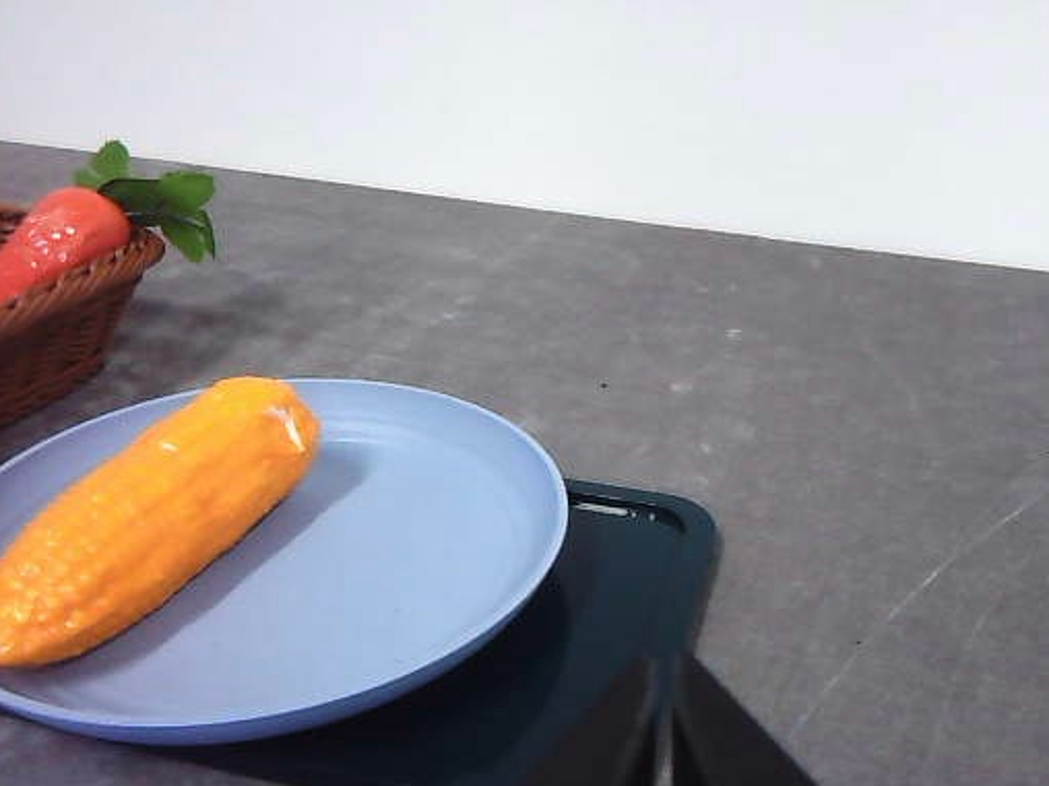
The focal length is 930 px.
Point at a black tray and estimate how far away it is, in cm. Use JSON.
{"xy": [622, 595], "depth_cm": 33.2}
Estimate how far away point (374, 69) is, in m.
0.714
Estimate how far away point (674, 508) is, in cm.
37.4
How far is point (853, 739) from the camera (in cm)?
28.4
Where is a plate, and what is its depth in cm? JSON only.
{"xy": [424, 522], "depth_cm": 35.2}
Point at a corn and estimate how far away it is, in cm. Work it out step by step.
Position in the image: (139, 527)
Edges: (97, 469), (182, 583)
Apparent size = √((182 - 97)² + (583 - 469)²) = 142 px
Physical size ≈ 4.4 cm
Depth = focal length · physical size / apparent size = 930 · 4.4 / 142 = 28.8 cm
